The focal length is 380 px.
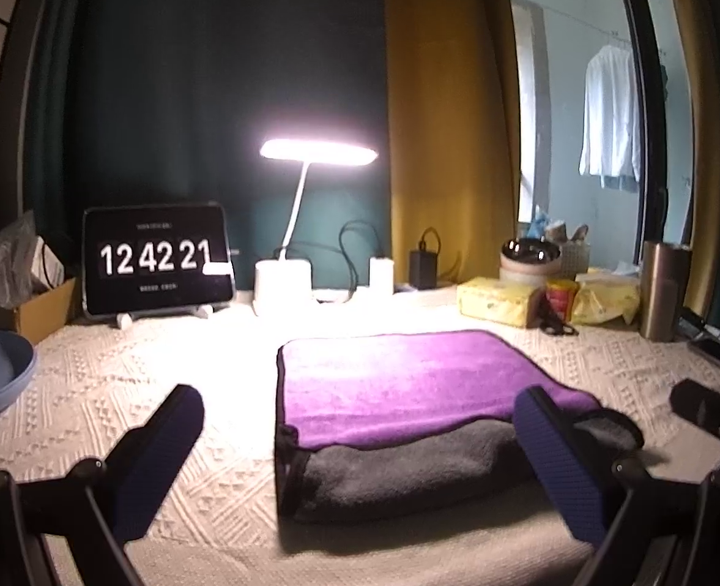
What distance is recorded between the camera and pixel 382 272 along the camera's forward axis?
61.9cm

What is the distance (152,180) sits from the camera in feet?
1.852

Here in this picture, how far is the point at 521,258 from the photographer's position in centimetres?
65.8

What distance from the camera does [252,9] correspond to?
0.504 m

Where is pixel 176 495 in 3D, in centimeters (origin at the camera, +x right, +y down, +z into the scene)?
(-12.5, 14.0, 20.8)

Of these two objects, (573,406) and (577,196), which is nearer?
(573,406)

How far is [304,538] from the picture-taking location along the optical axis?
0.623 ft

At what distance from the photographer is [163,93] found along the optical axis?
0.523 metres

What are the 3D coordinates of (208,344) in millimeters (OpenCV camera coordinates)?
(-197, 68, 458)

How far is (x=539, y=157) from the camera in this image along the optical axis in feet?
7.349

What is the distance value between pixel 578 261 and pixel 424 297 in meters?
0.335

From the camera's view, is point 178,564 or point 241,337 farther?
point 241,337

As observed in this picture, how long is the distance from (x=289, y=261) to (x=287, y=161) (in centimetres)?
17.6

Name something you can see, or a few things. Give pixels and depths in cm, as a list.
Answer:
- lit white desk lamp (284,286): 60.4 cm

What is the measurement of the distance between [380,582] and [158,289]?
51.8 centimetres

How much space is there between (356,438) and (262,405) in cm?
10.6

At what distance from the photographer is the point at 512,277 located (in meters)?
0.631

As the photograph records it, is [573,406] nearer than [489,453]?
No
